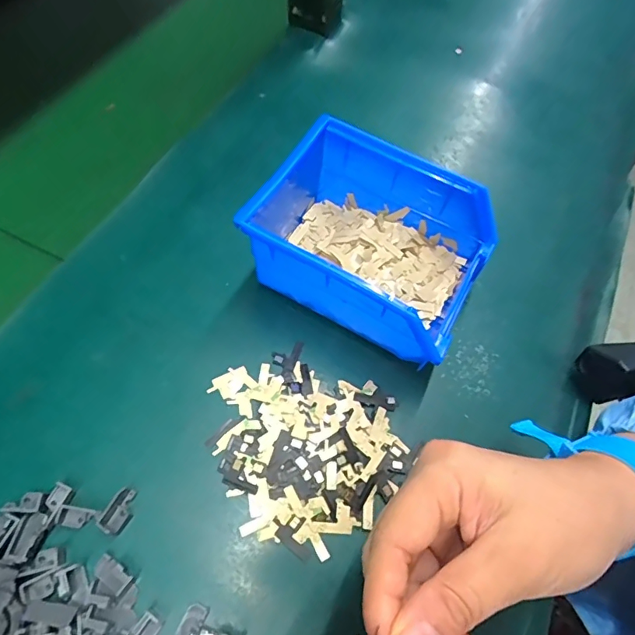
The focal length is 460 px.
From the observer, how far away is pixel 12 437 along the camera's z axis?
260 millimetres

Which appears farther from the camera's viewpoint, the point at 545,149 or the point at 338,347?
the point at 545,149

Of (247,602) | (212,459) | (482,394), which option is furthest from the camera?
(482,394)

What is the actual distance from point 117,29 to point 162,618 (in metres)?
0.914

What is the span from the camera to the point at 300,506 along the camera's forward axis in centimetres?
25.4

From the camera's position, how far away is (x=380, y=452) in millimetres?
273

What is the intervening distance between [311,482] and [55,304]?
0.653 ft

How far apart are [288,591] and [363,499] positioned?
0.060 m

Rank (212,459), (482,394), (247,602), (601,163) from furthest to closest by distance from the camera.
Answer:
(601,163)
(482,394)
(212,459)
(247,602)

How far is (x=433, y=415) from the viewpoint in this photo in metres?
0.291

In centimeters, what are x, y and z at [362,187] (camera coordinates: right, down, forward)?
(3.2, -9.2, 32.7)

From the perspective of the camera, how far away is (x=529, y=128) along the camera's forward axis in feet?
1.402

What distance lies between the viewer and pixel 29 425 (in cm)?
26.4

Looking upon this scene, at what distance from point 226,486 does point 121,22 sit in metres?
0.859

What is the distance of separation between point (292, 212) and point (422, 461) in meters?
0.218

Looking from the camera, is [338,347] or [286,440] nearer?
[286,440]

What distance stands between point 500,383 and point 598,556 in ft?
0.477

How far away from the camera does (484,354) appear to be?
31.3 centimetres

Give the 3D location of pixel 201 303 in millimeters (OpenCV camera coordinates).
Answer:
(-78, -9, 311)

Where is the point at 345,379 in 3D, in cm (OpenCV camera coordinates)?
(1.8, 4.0, 29.6)

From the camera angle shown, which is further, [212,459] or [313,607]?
[212,459]

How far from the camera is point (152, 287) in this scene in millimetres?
312

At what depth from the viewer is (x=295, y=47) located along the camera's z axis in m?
0.456
